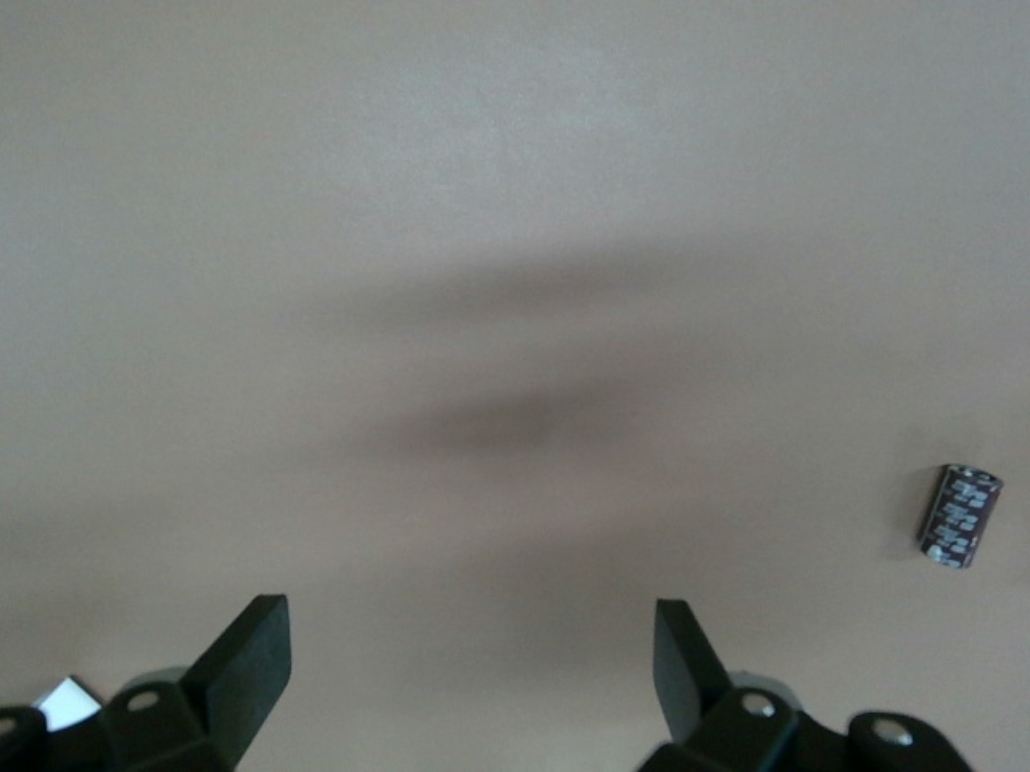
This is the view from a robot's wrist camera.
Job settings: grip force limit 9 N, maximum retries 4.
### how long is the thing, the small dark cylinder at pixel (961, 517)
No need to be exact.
7 centimetres

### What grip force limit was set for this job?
9 N

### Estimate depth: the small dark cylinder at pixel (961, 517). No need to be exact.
39 centimetres

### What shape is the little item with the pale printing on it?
It is a cylinder.

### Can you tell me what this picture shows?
Two black gripper fingers reach in from the bottom over a plain greyish-beige surface, with a small dark capacitor lying off to the right and a bit of something white at the lower left.

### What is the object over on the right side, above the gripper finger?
It looks like an electrolytic capacitor with pale printing on a dark sleeve.

